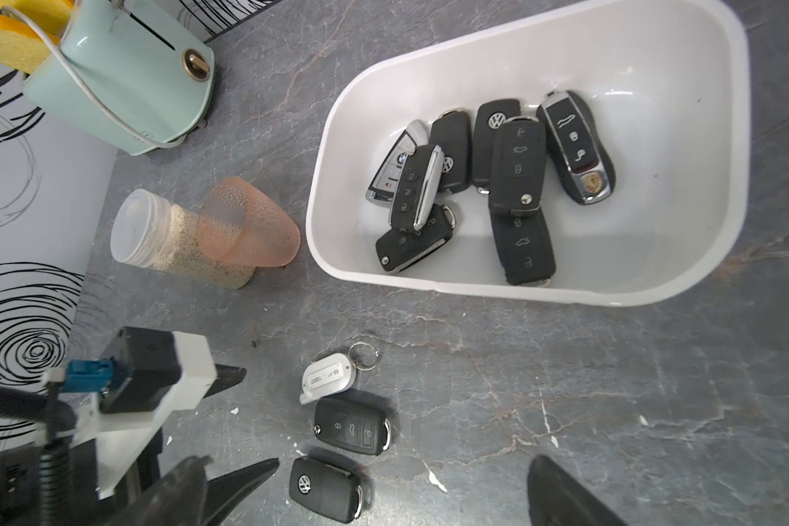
vertical aim offset for the storage box near (671, 150), gripper frame: up by 6 centimetres
the storage box near (671, 150) lateral side: right
